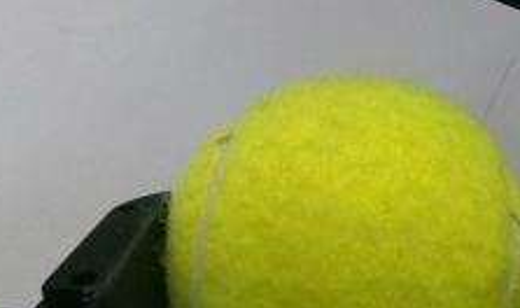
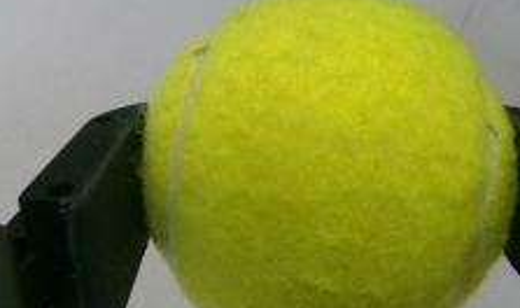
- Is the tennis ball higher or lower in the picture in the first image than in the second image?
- lower
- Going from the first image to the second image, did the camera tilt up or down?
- down
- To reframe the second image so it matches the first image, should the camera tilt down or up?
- up
